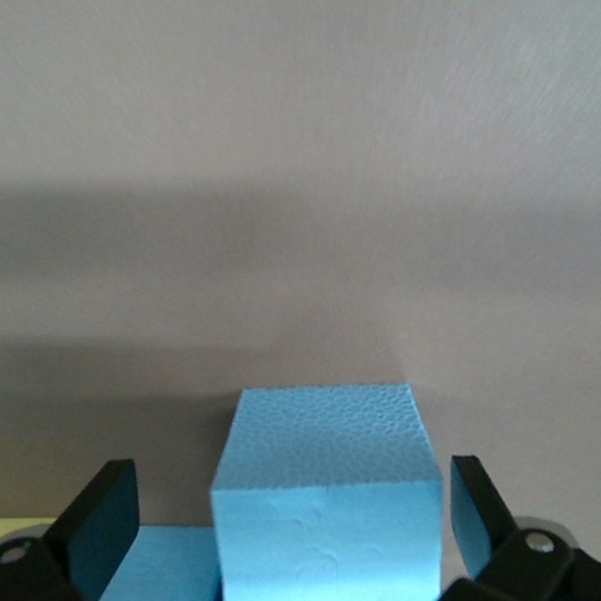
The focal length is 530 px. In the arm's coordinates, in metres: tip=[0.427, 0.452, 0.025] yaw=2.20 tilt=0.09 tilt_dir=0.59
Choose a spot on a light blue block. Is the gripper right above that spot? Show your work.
Light blue block: pixel (327, 498)
Spot straight below the gripper: (295, 467)
Offset right in the image ~ 0.010 m
Offset up in the image ~ 0.012 m (as if seen from straight overhead; perspective puts the point's pixel below the landing spot)
Image right, in the arm's axes = (cos(yaw), sin(yaw)) = (cos(2.20), sin(2.20)) = (-0.589, 0.808)
Image up, in the arm's axes = (-sin(yaw), cos(yaw)) = (-0.808, -0.589)
Move = offset right * image right + offset up * image up = 0.010 * (-0.589, 0.808) + 0.012 * (-0.808, -0.589) = (-0.016, 0.001) m
New position = tip + move = (0.427, 0.452) + (-0.016, 0.001) = (0.411, 0.453) m
Distance to move = sqrt((-0.016)**2 + 0.001**2) = 0.016 m
Lined up (within 0.02 m)? 0.016 < 0.02, so yes
